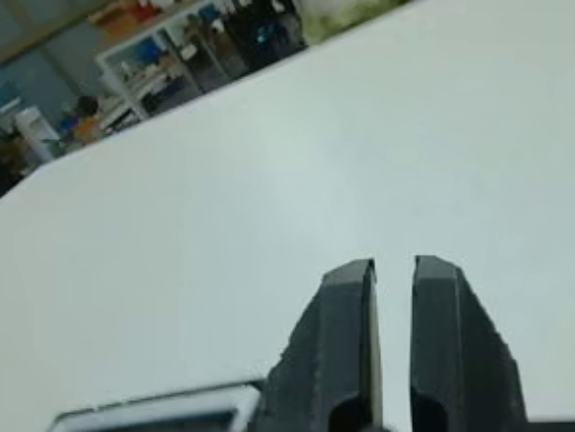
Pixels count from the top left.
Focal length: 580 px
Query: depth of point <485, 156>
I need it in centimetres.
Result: The camera is 28.2 cm from point <485, 156>.
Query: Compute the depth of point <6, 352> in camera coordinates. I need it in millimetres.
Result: Its depth is about 406 mm.
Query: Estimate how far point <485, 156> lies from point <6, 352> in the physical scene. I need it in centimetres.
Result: Somewhere around 32.6 cm.
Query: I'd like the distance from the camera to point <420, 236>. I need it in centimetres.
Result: Close to 25.3 cm.
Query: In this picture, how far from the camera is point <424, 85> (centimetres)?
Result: Roughly 40.9 cm from the viewpoint.
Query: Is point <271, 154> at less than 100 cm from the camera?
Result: yes
